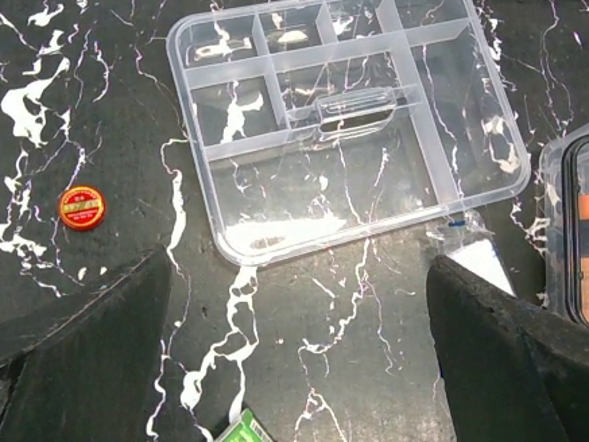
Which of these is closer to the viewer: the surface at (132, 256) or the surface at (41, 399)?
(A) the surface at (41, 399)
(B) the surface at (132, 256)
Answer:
A
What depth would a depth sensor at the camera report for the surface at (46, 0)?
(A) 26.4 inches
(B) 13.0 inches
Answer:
B
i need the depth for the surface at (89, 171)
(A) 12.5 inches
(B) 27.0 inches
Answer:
A
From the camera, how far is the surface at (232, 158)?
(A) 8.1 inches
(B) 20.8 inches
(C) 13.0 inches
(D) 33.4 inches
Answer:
C
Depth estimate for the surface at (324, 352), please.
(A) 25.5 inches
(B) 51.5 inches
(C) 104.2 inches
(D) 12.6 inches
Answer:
D
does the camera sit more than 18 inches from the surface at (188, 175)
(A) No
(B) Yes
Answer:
A
